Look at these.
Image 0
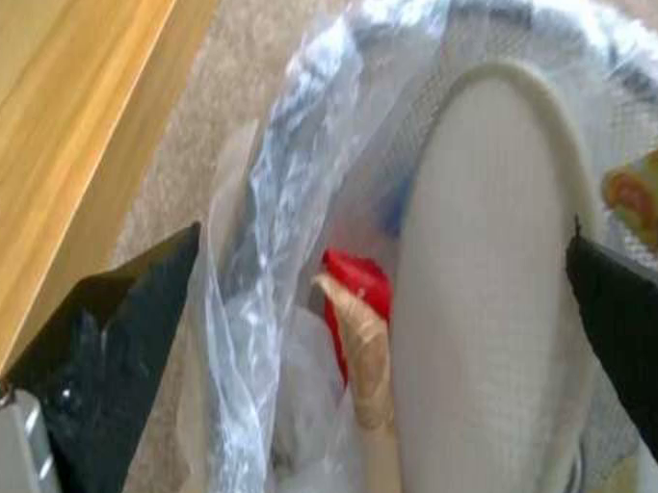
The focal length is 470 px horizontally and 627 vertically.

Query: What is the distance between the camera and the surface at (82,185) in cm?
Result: 28.5
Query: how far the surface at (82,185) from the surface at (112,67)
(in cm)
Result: 7.1
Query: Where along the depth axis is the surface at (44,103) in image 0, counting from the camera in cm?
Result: 29.5
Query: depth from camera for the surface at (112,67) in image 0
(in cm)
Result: 31.8
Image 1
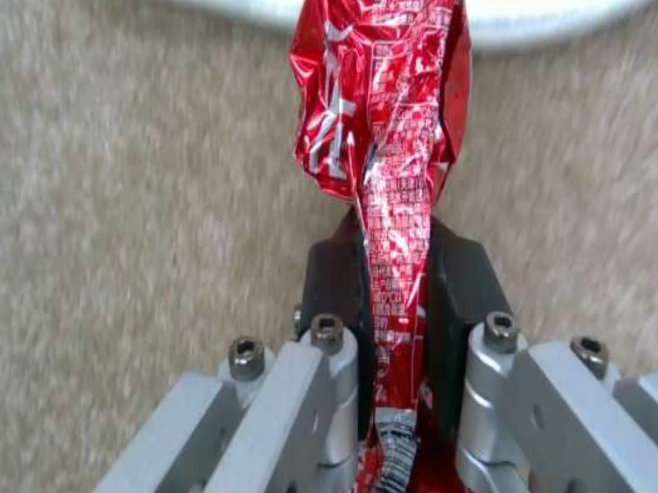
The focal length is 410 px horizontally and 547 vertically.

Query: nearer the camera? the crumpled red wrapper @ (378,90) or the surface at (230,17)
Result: crumpled red wrapper @ (378,90)
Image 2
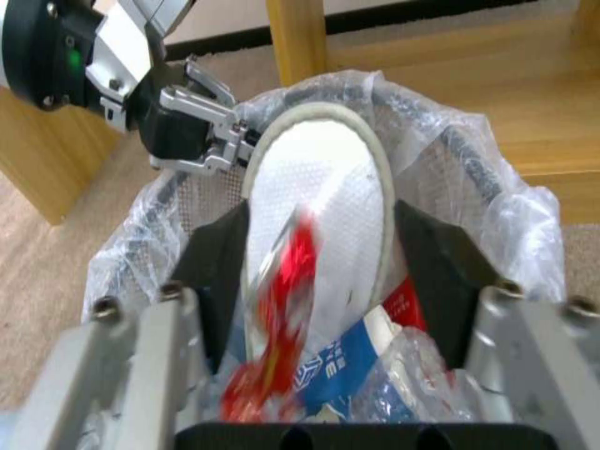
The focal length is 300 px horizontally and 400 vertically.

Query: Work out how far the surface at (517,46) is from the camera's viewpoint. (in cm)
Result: 65.2
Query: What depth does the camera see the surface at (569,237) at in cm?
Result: 51.1
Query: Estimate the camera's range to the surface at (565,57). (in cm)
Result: 60.4
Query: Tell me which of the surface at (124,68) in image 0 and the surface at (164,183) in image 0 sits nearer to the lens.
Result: surface at (124,68) in image 0
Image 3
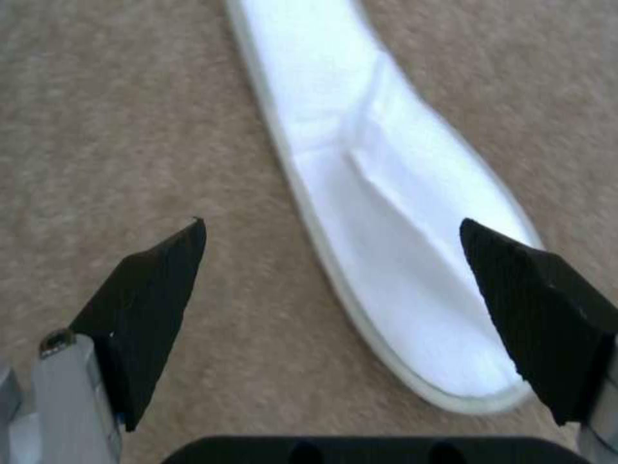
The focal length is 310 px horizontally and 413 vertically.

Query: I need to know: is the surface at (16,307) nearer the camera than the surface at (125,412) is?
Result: No
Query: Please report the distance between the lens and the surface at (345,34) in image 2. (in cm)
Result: 107.4
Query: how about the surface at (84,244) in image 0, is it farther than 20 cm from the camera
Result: Yes
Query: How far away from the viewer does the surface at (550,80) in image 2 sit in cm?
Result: 57.8
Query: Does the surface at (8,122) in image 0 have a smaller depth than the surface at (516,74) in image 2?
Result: Yes
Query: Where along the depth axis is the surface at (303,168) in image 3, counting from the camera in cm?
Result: 19.3
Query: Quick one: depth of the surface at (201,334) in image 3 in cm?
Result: 18.3
